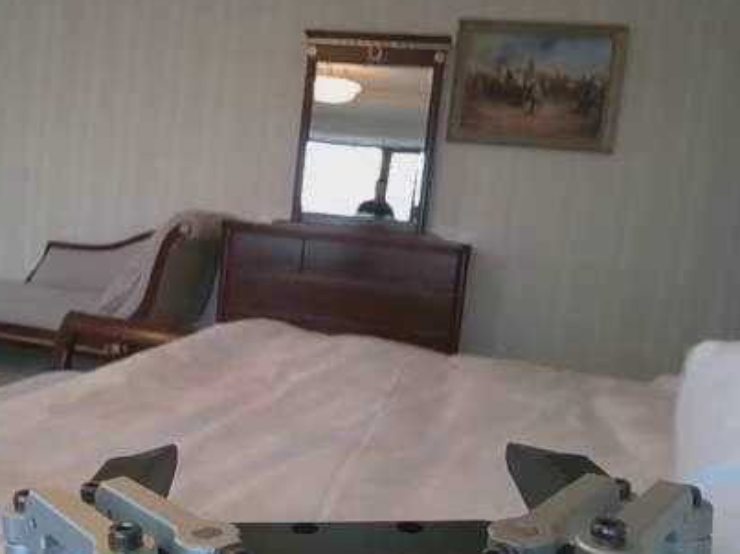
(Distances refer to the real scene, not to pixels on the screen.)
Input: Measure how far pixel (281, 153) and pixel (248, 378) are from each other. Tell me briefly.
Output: 2.65 meters or so.
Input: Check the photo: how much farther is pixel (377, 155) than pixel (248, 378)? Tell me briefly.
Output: Roughly 2.44 meters farther from the camera.
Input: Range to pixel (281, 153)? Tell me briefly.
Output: About 3.75 meters from the camera.
